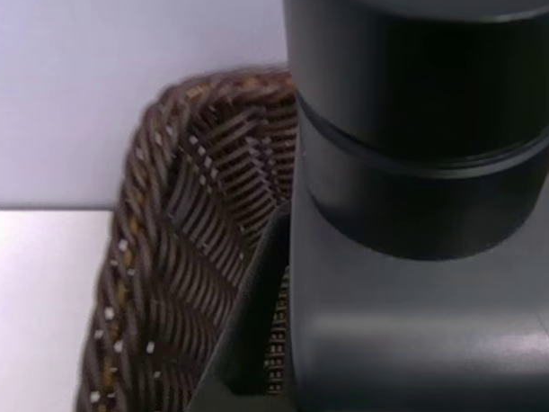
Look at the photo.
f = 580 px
Could you work out the distance between point (138, 345) and the dark pump bottle seen at (444, 90)? A rough figure will do. Use a full sentence. -> The estimated distance from the dark pump bottle seen at (444, 90) to point (138, 345) is 6 in.
Depth reading at the dark pump bottle seen at (444, 90)? A rough figure will do. Use a full sentence. -> The picture puts the dark pump bottle seen at (444, 90) at a depth of 2 in.
Point (4, 180) is how far from the camera? A rough figure will do. Use a full sentence. -> The depth of point (4, 180) is 12 in.
Check the photo: how much farther is point (102, 229) than point (375, 288)? A rough figure will do. Use a full sentence. -> The range offset of point (102, 229) beyond point (375, 288) is 10 in.
please estimate depth for point (138, 345)
A rough figure will do. Use a full sentence. -> The distance between the lens and point (138, 345) is 7 in.
